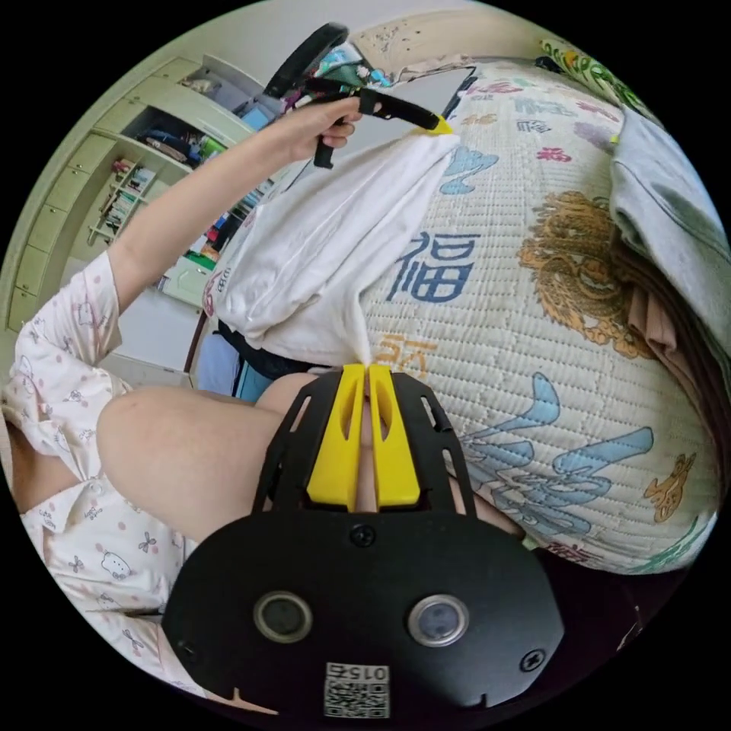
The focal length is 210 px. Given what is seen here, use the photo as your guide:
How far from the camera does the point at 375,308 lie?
0.24m

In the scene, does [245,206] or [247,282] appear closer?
[247,282]

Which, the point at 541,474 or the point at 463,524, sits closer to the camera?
the point at 463,524

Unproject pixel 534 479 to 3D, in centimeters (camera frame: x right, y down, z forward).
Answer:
(15.6, 9.6, 14.2)

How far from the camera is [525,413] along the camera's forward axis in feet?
0.47

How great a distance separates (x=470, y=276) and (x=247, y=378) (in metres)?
1.04

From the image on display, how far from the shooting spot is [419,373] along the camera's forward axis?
0.20 meters

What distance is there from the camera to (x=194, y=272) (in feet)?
6.91

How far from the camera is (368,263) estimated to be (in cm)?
23.9

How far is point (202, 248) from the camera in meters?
2.22

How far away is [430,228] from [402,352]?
16.4 centimetres

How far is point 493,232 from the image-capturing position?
6.98 inches

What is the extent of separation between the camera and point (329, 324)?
0.825ft

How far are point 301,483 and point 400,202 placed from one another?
31.9cm

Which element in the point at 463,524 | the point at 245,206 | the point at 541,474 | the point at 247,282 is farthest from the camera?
the point at 245,206

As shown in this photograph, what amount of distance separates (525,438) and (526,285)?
0.13m

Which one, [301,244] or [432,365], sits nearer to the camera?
[432,365]

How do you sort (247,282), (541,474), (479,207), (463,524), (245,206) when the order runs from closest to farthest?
(463,524) → (541,474) → (479,207) → (247,282) → (245,206)

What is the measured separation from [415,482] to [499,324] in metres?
0.16

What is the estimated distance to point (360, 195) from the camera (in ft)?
0.87

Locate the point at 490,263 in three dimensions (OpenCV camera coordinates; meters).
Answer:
(0.126, -0.107, 0.173)

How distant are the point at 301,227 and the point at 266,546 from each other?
428 mm

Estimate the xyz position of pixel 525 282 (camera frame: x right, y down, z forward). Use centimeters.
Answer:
(14.5, -8.1, 14.8)
